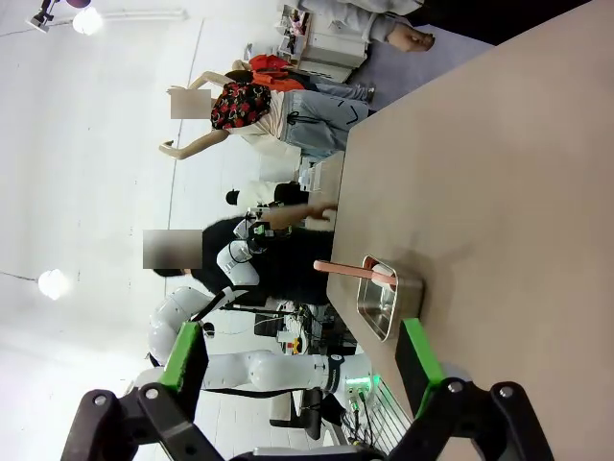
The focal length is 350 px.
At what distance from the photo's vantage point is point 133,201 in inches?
164.69

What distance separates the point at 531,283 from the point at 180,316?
100.4 centimetres

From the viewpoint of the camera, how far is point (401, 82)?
290.5cm

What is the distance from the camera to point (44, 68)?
3.477 meters

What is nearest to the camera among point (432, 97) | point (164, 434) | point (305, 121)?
point (164, 434)

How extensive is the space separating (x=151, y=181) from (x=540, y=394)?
4621mm

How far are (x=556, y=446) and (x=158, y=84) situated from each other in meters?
4.848

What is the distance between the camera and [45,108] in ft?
11.844

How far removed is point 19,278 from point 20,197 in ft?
4.022

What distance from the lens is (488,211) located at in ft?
1.352

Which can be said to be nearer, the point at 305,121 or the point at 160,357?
the point at 160,357

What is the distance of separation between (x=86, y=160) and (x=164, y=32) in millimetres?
2008

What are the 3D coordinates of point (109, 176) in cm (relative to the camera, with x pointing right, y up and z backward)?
(-262.7, 78.9, -404.1)

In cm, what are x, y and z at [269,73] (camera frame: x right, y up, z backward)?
(-43.0, 177.0, -350.0)

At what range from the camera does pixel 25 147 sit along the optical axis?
362.3cm

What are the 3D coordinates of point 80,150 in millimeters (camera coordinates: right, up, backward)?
(-3068, 1149, -3872)

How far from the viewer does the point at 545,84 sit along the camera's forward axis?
1.006 ft

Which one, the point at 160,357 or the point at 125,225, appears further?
the point at 125,225

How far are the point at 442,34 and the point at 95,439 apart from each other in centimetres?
277.8

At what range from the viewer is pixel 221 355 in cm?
102.3

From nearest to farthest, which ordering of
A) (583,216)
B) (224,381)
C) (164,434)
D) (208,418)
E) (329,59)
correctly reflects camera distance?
(164,434)
(583,216)
(224,381)
(208,418)
(329,59)

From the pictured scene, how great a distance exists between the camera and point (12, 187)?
12.016ft

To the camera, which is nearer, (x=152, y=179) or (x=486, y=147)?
(x=486, y=147)
